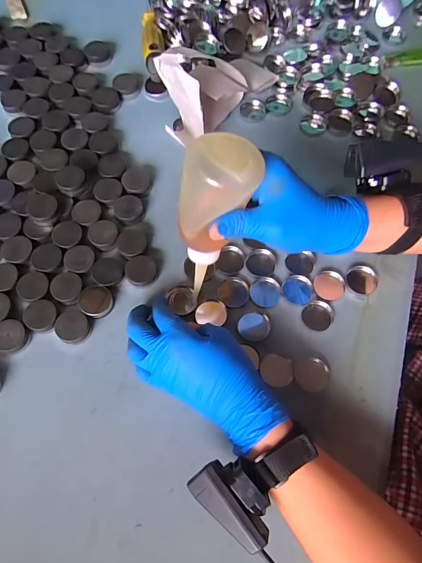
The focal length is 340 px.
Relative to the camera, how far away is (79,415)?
12.18 inches

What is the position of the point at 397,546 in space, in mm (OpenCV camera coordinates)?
(135, 191, 217)

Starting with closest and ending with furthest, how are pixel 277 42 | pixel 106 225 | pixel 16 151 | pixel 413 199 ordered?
pixel 413 199 < pixel 106 225 < pixel 16 151 < pixel 277 42

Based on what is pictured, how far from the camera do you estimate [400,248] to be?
342 millimetres

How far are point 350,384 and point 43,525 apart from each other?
310 millimetres

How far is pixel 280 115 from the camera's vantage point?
50.1cm

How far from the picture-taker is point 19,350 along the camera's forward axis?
33.3 cm

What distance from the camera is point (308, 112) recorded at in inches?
19.92

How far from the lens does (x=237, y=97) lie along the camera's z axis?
484 millimetres

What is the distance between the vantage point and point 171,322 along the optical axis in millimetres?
296

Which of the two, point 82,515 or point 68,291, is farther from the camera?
point 68,291

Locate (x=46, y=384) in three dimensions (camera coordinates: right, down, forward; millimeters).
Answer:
(-163, 103, 321)

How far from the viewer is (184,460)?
11.44 inches

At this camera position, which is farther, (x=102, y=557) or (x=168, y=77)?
(x=168, y=77)

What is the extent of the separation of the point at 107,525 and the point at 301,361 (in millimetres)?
233

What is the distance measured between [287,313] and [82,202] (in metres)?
0.264

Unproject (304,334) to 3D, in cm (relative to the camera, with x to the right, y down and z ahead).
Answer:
(9.8, 5.8, 34.9)

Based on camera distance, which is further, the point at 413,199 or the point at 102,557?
the point at 413,199

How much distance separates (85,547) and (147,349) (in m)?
0.175

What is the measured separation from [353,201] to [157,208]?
215 millimetres

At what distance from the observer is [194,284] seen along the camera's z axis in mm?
362

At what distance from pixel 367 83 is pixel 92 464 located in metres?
0.606

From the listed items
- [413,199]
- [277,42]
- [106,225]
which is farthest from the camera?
[277,42]
